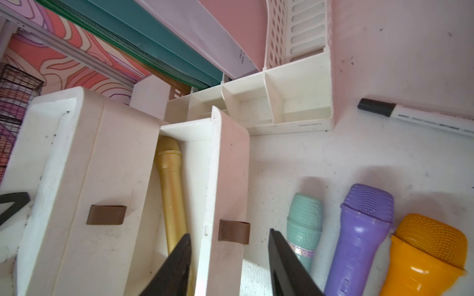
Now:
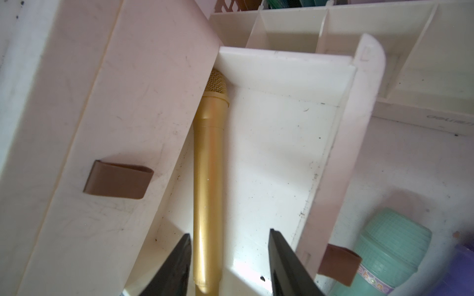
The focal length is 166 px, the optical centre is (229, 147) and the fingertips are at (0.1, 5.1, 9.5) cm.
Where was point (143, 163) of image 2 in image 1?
[120, 203]
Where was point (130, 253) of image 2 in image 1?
[122, 270]
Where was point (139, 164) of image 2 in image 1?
[118, 204]
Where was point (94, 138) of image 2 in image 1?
[90, 193]
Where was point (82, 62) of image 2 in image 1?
[81, 160]
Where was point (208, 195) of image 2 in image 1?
[172, 218]
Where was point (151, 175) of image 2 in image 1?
[125, 209]
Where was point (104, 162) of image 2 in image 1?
[96, 205]
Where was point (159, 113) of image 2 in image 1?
[126, 172]
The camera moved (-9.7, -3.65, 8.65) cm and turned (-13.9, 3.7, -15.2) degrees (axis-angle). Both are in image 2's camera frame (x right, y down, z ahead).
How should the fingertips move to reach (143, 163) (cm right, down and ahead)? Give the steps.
Match in image 1: (120, 203)
Lens distortion: small
With the camera's turn undone = (120, 203) rotated by (13.9, -3.7, 15.2) degrees = (102, 131)
Parallax in x = 102 - 143 = -41 px
Pixels from centre = 102 - 229 = -127 px
Depth = (focal length · move right - pixels from centre · move ahead) / parallax = (166 · (-9.7) - (-127) · 8.65) / (-41) = (-1610.2 - (-1098.55)) / (-41) = -511.65 / (-41) = 12.5 cm
Right of the camera = (x - centre x) · depth / focal length = (143 - 229) · 12.5 / 166 = -6.5 cm
Down from the camera = (y - centre y) · depth / focal length = (163 - 147) · 12.5 / 166 = 1.2 cm
From the fingertips = (right, down, depth) - fingertips = (-6.5, 1.2, 12.5) - (0.1, 5.1, 9.5) = (-6.6, -3.9, 3.0) cm
Between the fingers? no
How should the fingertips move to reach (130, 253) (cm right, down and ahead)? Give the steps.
Match in image 1: (122, 270)
Lens distortion: small
With the camera's turn undone = (122, 270) rotated by (13.9, -3.7, 15.2) degrees = (98, 191)
Parallax in y = 191 - 253 = -62 px
Pixels from centre = 191 - 147 = 44 px
Depth = (focal length · move down - pixels from centre · move ahead) / parallax = (166 · (-3.65) - 44 · 8.65) / (-62) = (-605.9 - 380.6) / (-62) = -986.5 / (-62) = 15.9 cm
Right of the camera ≈ -9.5 cm
Down from the camera ≈ 9.4 cm
From the fingertips = (right, down, depth) - fingertips = (-9.5, 9.4, 15.9) - (0.1, 5.1, 9.5) = (-9.6, 4.3, 6.4) cm
Between the fingers? no
